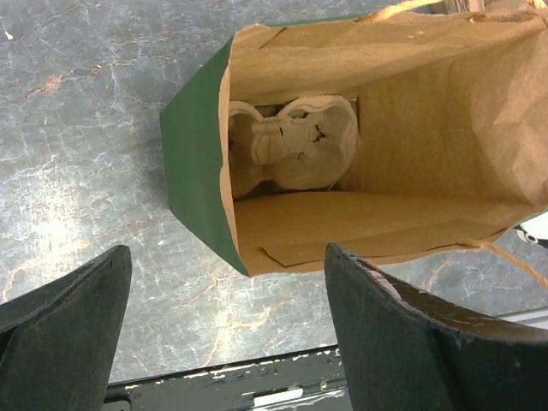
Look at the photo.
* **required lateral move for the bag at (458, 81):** Right.
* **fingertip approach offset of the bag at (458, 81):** 18.0 cm.
